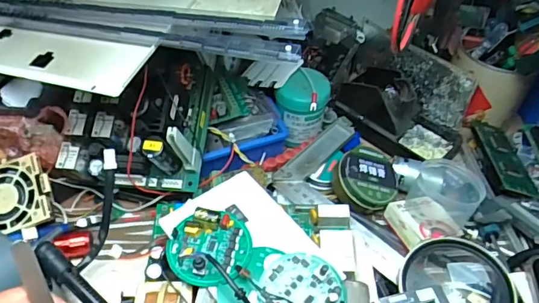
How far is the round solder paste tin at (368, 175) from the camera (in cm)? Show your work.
Opposite edges: (364, 146), (364, 213)
Physical size ~ 7.1 cm
Size in the image = 213 - 146 = 67 px
Focal length ~ 470 px
Distance from the camera = focal length * physical size / size in the image = 470 * 7.1 / 67 = 49.8 cm
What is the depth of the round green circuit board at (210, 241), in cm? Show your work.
Opposite edges: (165, 247), (252, 247)
Physical size ~ 7.4 cm
Size in the image = 252 - 165 = 87 px
Distance from the camera = focal length * physical size / size in the image = 470 * 7.4 / 87 = 40.0 cm
